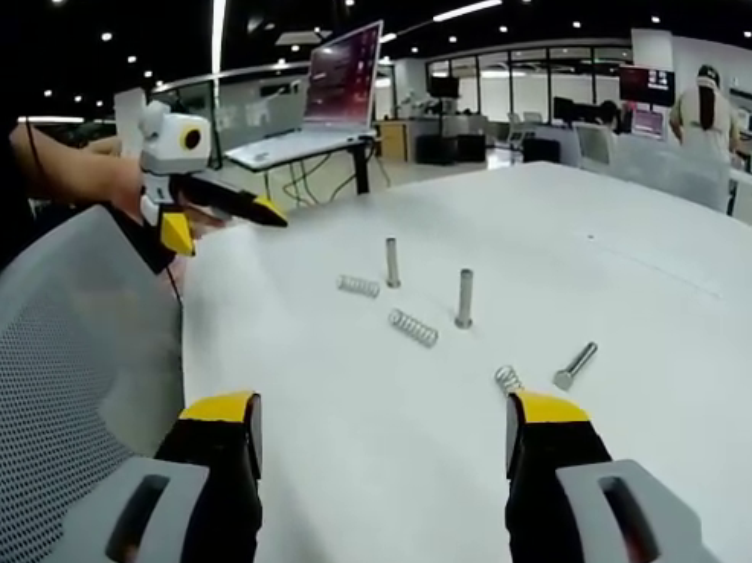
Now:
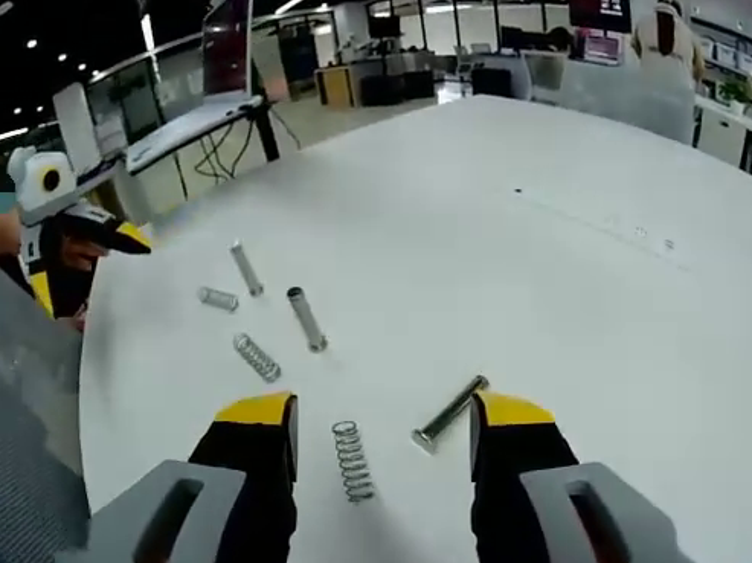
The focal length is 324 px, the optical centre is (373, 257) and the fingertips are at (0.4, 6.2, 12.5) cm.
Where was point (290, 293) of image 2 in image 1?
[460, 273]
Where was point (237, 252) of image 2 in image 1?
[390, 243]
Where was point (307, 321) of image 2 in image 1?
[465, 299]
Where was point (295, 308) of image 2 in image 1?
[461, 286]
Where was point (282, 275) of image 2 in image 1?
[413, 276]
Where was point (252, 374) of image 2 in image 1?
[405, 342]
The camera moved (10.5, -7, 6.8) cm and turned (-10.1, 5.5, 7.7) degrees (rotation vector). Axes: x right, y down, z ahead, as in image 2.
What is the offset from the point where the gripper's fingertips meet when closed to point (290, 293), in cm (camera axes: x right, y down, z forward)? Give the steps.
Match in image 1: (460, 273)
Lens distortion: small
With the camera's turn undone = (460, 273) rotated by (10.1, -5.5, -7.7) degrees = (426, 206)
Shift in x = 426 - 290 = 136 px
Pixels from centre = 426 - 373 = 53 px
Depth = (focal length · move right - pixels from centre · move ahead) / shift = (324 · 10.5 - 53 · 6.8) / 136 = (3402 - 360.4) / 136 = 3041.6 / 136 = 22.4 cm
Right of the camera ≈ -5.9 cm
Down from the camera ≈ 2.5 cm
Offset = (right, down, depth) - fingertips = (-5.9, 2.5, 22.4) - (0.4, 6.2, 12.5) = (-6.3, -3.7, 9.9) cm
Between the fingers? no
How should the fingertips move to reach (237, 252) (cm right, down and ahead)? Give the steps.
Match in image 1: (390, 243)
Lens distortion: too large to triangulate
Depth by eye ≈ 28.0 cm
Right of the camera ≈ -12.6 cm
Down from the camera ≈ -0.5 cm
Offset = (right, down, depth) - fingertips = (-12.6, -0.5, 28.0) - (0.4, 6.2, 12.5) = (-13.0, -6.7, 15.5) cm
Between the fingers? no
